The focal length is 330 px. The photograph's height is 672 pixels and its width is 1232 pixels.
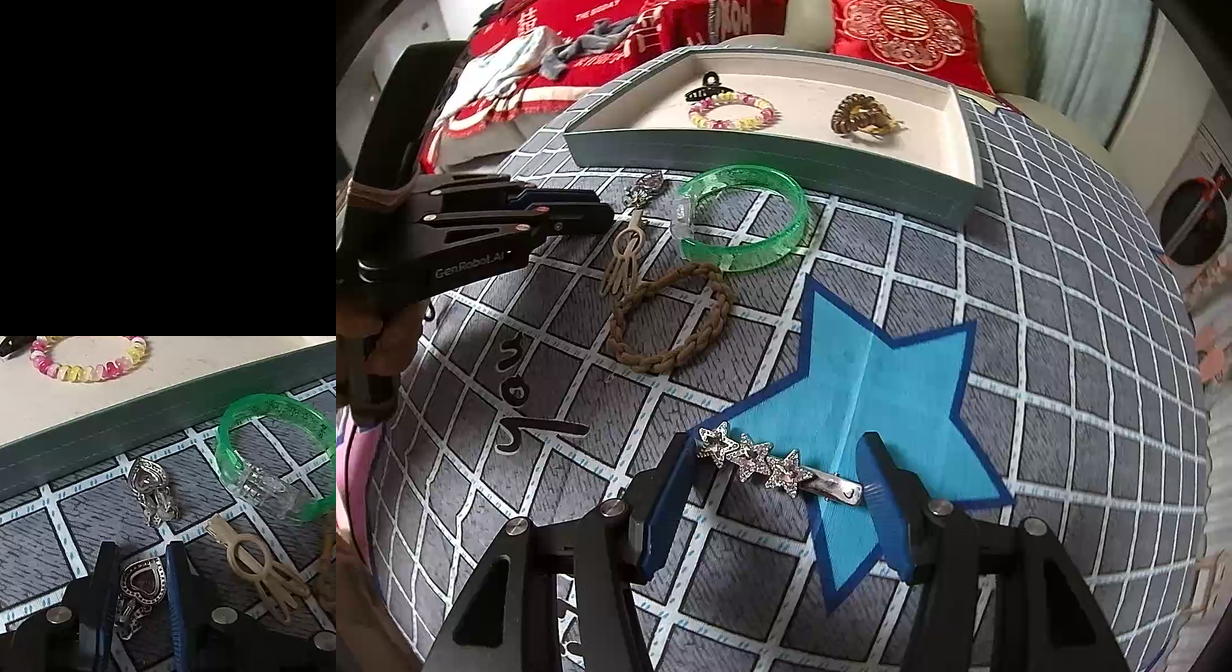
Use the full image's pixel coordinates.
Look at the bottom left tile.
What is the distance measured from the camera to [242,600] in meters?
0.128

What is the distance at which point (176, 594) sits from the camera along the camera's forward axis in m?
0.095

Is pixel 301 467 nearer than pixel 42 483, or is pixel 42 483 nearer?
pixel 42 483

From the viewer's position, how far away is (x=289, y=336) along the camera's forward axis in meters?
0.233

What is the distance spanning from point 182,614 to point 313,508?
87 millimetres

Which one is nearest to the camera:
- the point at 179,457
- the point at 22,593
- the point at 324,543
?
the point at 22,593

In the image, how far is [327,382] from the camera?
0.687 ft

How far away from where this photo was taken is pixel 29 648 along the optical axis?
0.222 feet

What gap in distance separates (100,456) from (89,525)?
3.3 centimetres

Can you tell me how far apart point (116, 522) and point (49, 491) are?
0.113ft

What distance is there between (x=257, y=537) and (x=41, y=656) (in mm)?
99

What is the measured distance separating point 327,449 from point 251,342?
10.2 centimetres

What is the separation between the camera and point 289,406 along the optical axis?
0.575ft

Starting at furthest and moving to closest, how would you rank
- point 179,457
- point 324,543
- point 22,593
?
point 179,457 > point 324,543 > point 22,593

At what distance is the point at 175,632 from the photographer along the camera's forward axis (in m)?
0.085

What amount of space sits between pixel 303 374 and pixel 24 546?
0.614 ft

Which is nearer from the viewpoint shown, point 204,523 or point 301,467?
point 204,523

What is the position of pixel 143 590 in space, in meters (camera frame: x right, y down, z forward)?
(-0.009, 0.033, 0.125)

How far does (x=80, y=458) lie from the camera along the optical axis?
14.2cm

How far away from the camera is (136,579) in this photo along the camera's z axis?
0.127 m

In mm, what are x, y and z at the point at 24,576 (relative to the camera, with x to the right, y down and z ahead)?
(-57, 31, 123)

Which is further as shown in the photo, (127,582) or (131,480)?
(131,480)

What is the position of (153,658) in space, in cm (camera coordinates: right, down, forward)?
(-0.4, 5.8, 11.4)
